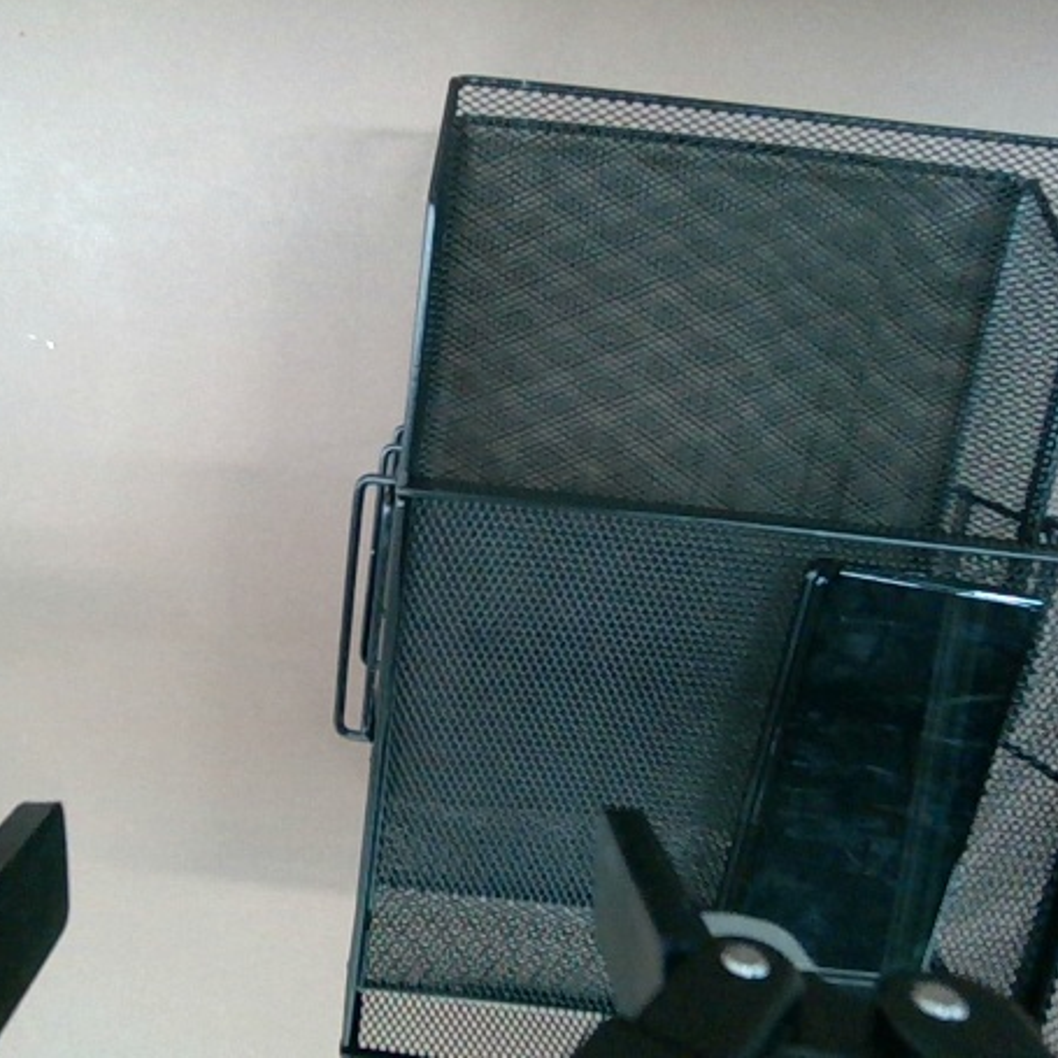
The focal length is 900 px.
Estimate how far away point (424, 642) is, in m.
0.300
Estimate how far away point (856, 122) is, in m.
0.316
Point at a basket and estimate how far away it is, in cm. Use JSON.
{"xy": [696, 312], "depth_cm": 39.3}
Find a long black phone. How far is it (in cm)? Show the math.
Location: (882, 756)
Endpoints: (767, 735), (978, 799)
Span in the image = √((978 - 767)² + (799 - 735)²) = 220 px
True span ≈ 7.2 cm
Distance = focal length · true span / span in the image = 900 · 7.2 / 220 = 29.5 cm
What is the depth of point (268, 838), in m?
0.457
